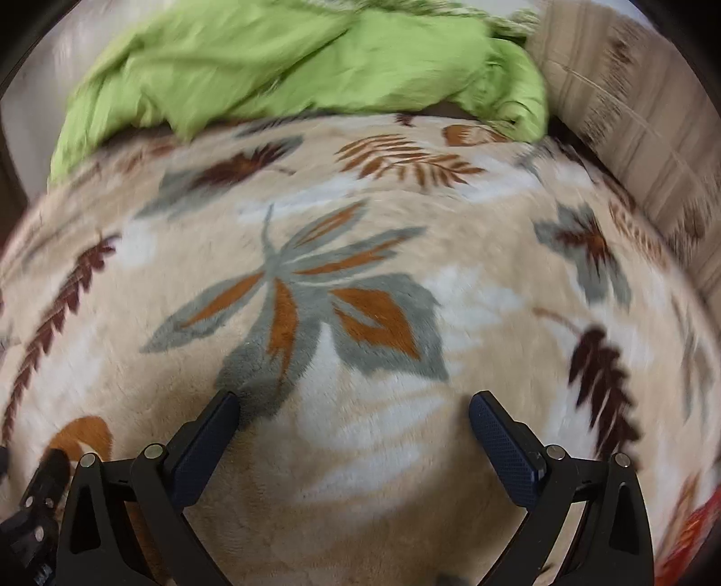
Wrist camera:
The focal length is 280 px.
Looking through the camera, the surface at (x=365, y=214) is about 183 mm away.
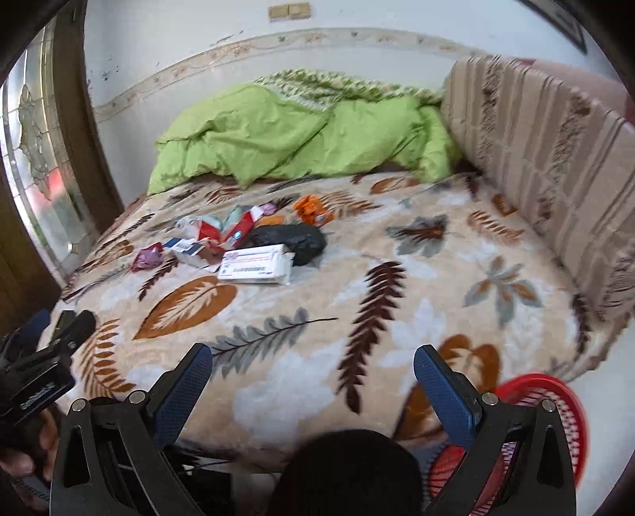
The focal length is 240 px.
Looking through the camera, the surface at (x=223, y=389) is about 236 mm away.
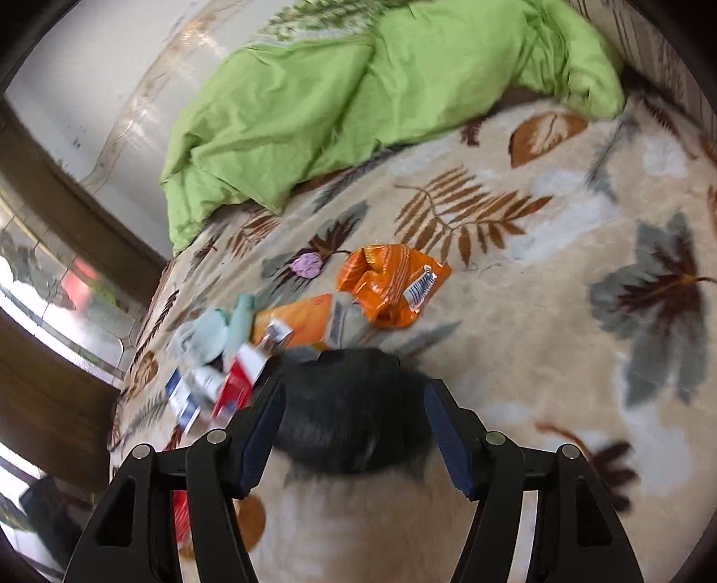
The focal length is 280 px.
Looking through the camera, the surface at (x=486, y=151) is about 260 mm away.
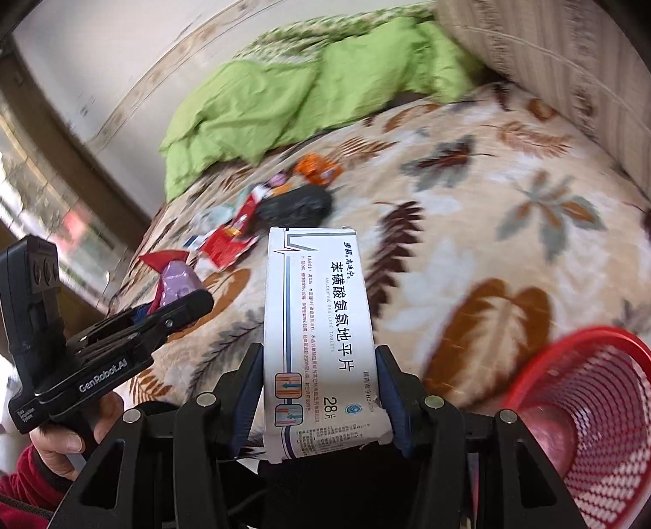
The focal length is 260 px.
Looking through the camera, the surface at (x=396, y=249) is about 283 mm away.
